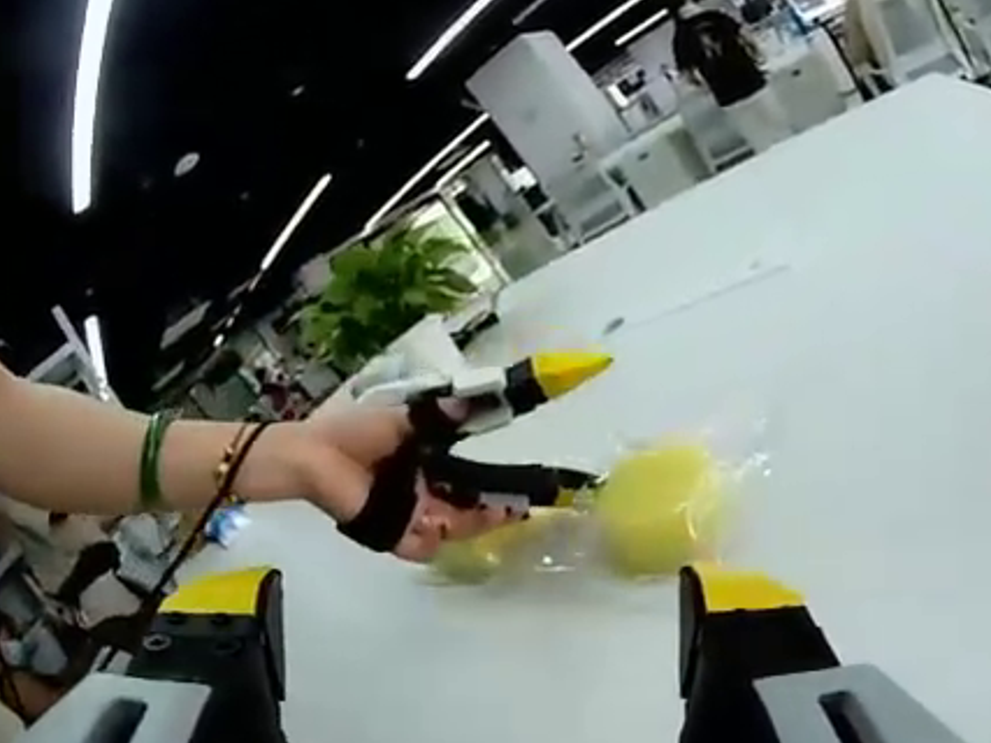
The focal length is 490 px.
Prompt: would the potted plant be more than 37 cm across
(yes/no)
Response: No.

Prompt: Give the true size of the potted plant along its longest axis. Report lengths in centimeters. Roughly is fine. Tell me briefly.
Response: I'd guess 37 cm.

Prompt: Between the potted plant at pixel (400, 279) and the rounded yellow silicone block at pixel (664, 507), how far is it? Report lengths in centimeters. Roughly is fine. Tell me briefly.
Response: Roughly 75 cm in a straight line.

